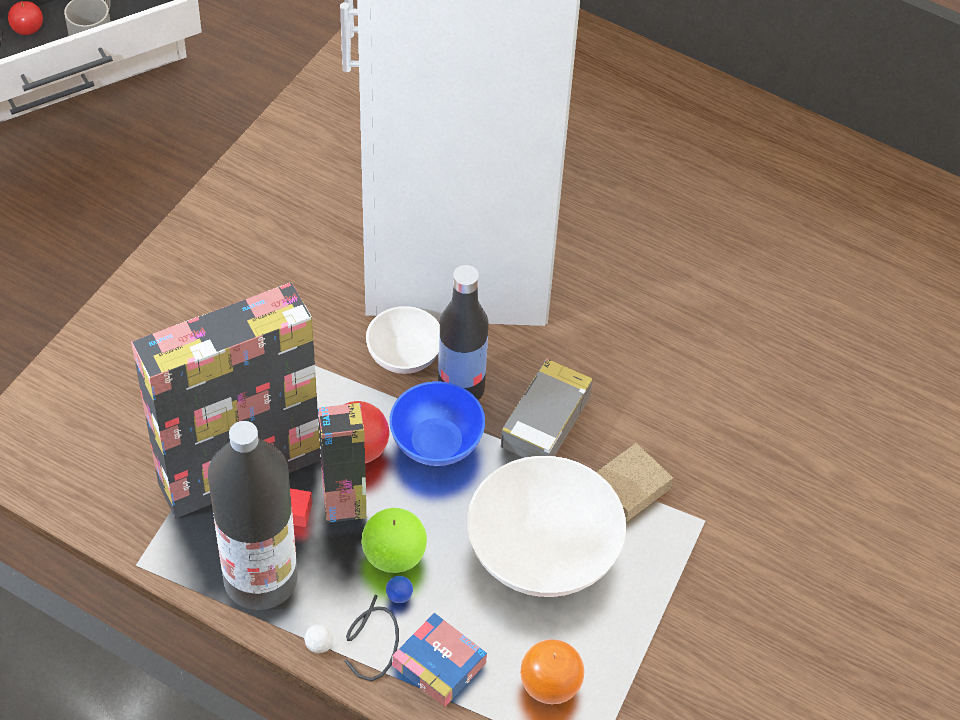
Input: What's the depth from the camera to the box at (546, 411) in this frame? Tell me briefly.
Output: Around 244 cm.
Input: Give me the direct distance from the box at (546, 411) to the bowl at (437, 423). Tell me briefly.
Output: Just about 14 cm.
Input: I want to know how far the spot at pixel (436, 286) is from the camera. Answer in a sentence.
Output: I'd estimate 251 cm.
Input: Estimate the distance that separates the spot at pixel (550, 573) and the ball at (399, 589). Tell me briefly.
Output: About 19 cm.
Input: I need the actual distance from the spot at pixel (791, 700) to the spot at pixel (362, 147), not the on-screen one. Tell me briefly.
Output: Approximately 81 cm.
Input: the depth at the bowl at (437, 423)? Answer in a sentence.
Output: I'd estimate 247 cm.
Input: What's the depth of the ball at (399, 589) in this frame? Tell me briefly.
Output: 230 cm from the camera.
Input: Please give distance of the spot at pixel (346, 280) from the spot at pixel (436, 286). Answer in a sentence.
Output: I get 16 cm.
